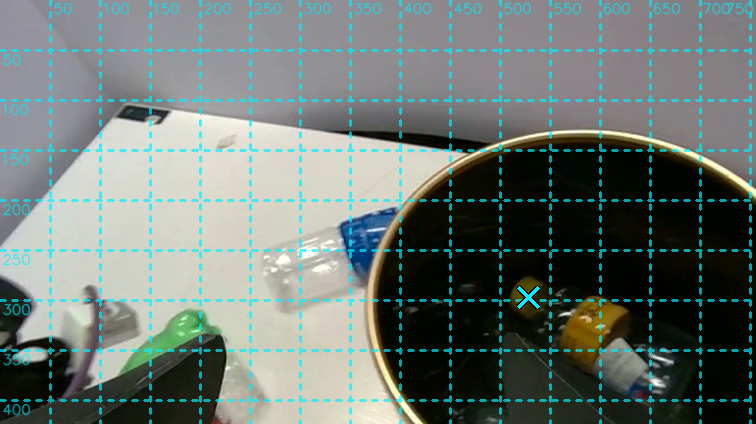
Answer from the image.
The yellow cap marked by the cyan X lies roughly 309mm from the fingertips.
